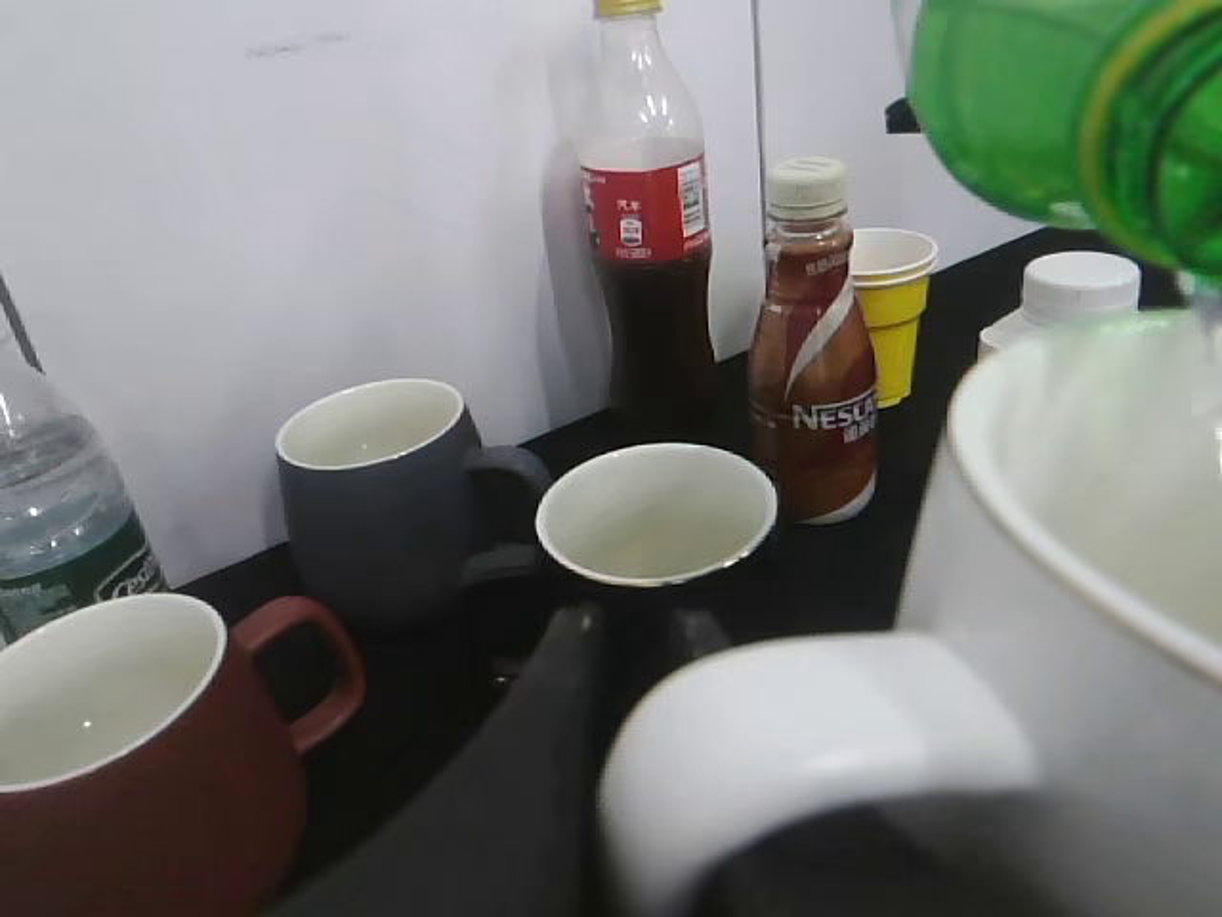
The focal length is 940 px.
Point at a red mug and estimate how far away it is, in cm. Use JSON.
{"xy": [155, 778], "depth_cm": 24.2}
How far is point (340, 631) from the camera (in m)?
0.31
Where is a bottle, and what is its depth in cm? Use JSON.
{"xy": [812, 377], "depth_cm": 39.4}
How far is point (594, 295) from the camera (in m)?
0.50
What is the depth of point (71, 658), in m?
0.29
